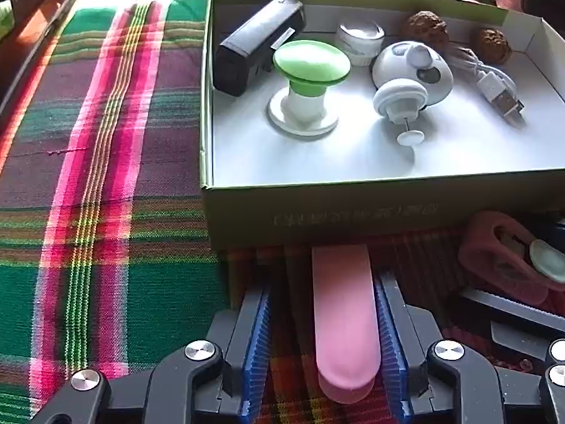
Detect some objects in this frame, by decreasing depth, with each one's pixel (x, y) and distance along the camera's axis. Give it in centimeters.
- brown walnut: [490, 45]; 22.1 cm
- brown walnut: [427, 27]; 20.8 cm
- white USB cable: [496, 86]; 20.4 cm
- white round gadget: [415, 61]; 18.5 cm
- white round gadget: [400, 101]; 16.8 cm
- green and white stand: [300, 109]; 16.7 cm

